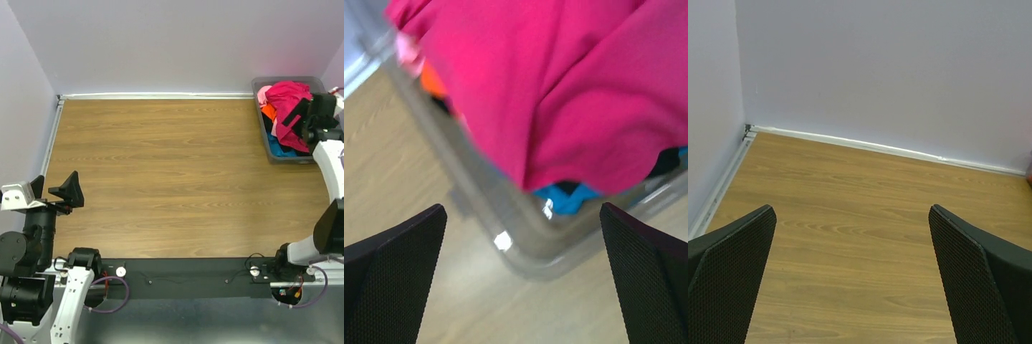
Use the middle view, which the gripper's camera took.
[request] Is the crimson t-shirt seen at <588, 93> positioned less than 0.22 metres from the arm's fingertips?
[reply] yes
